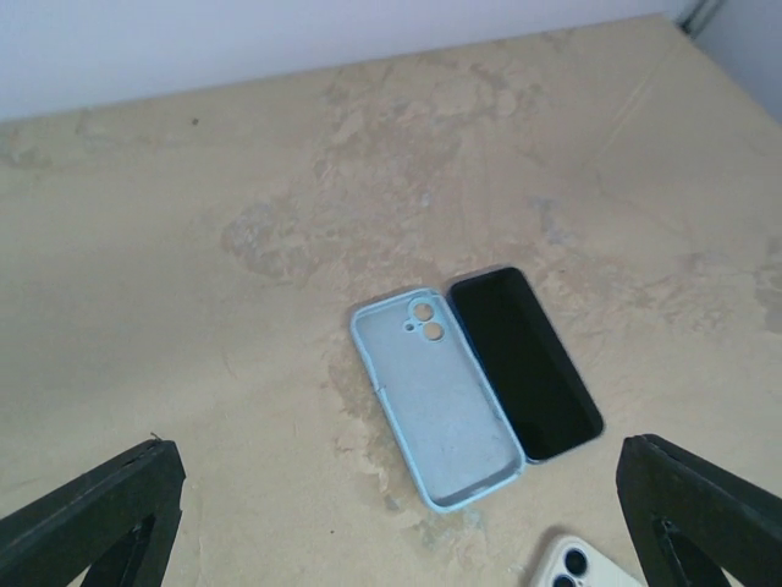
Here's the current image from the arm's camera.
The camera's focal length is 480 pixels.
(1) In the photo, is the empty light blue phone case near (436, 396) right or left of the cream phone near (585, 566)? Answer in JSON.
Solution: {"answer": "left"}
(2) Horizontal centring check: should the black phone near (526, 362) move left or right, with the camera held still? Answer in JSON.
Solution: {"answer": "left"}
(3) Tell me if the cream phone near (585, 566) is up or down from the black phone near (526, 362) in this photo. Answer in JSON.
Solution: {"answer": "down"}
